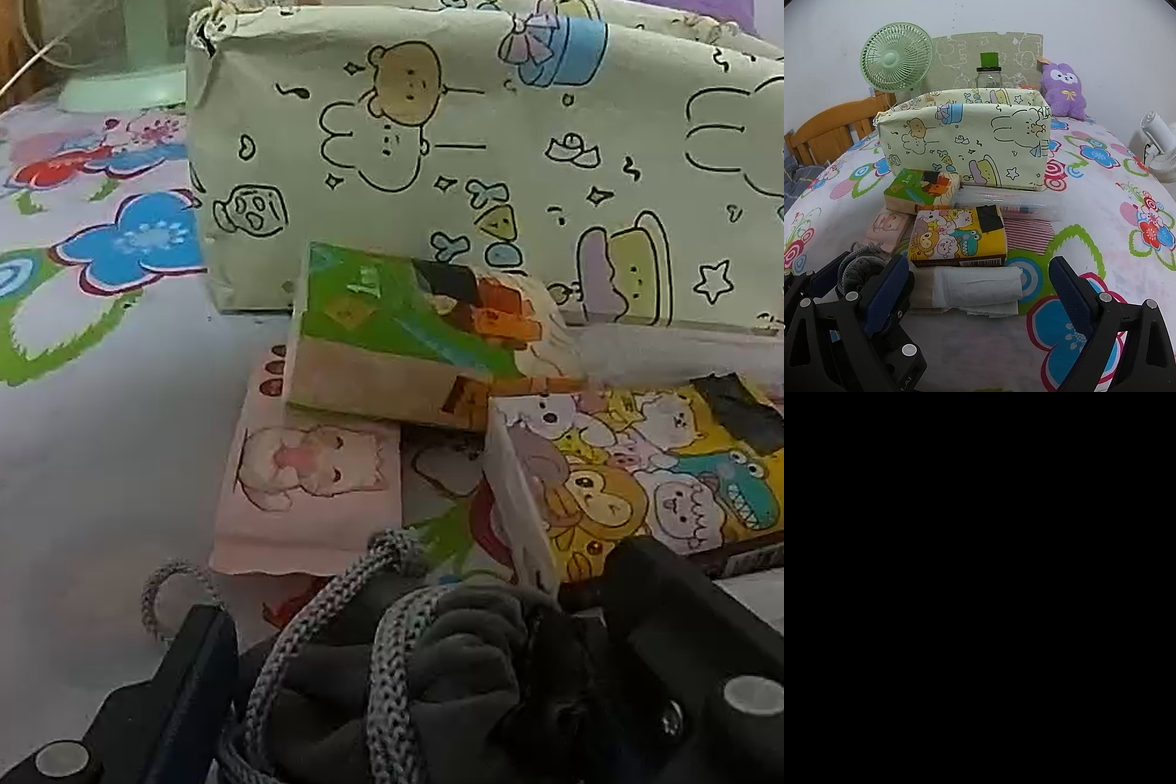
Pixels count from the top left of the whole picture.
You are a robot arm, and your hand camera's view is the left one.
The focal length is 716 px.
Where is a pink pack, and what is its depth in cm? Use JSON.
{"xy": [314, 489], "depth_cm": 15.6}
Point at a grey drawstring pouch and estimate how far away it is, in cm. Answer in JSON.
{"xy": [419, 710], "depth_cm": 7.9}
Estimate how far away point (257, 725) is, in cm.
8.7
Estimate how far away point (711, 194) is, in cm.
19.0
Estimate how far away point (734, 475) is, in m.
0.14
